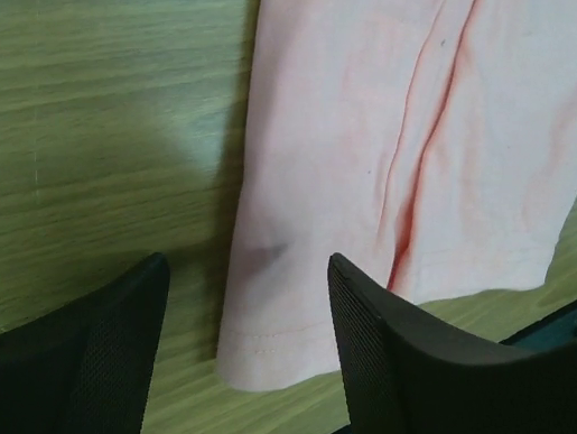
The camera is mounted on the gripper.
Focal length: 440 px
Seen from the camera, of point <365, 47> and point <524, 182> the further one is point <524, 182>.
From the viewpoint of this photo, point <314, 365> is 7.6 inches away.
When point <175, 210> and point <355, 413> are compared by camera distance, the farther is point <175, 210>.
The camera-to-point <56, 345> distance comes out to 2.8 inches.
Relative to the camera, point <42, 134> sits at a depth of 4.6 inches.
